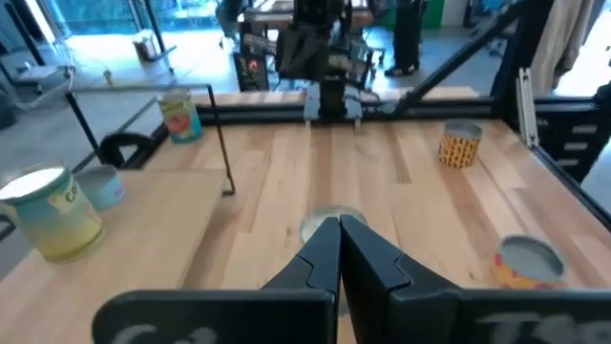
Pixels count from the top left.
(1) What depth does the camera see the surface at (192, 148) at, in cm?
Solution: ~62cm
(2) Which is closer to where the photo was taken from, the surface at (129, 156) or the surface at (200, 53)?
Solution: The surface at (129, 156)
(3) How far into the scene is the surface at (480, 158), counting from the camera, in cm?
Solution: ~55cm
